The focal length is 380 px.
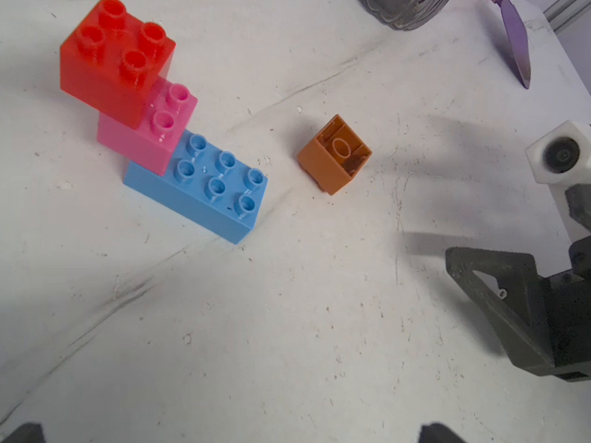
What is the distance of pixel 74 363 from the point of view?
0.13 meters

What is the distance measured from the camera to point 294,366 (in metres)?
0.18

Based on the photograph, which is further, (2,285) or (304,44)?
(304,44)

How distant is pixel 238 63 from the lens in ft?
0.81

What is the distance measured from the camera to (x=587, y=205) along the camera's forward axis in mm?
181

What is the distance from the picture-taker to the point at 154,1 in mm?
229

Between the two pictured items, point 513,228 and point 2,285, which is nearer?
point 2,285

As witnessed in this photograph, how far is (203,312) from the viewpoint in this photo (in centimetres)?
16.8

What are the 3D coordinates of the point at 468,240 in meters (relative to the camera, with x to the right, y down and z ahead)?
(0.125, 0.014, 0.306)

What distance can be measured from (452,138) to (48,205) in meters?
0.32

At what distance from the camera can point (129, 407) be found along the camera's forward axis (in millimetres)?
136

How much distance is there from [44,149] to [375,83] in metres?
0.26

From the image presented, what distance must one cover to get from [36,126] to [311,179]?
152mm

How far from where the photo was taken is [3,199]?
13.9 cm

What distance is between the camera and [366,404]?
19.7 centimetres

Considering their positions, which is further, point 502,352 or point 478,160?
point 478,160

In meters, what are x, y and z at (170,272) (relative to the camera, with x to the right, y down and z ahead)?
(-0.058, 0.022, 0.167)

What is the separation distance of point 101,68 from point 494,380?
0.27 meters

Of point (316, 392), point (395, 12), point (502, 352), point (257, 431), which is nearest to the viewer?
point (257, 431)

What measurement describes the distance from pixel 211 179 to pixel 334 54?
0.19 metres

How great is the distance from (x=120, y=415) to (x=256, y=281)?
8.3 cm

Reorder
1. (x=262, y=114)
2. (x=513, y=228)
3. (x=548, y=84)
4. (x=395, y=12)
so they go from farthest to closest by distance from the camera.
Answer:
(x=548, y=84)
(x=395, y=12)
(x=513, y=228)
(x=262, y=114)

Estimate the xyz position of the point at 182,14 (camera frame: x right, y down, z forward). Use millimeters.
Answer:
(-74, -124, 238)
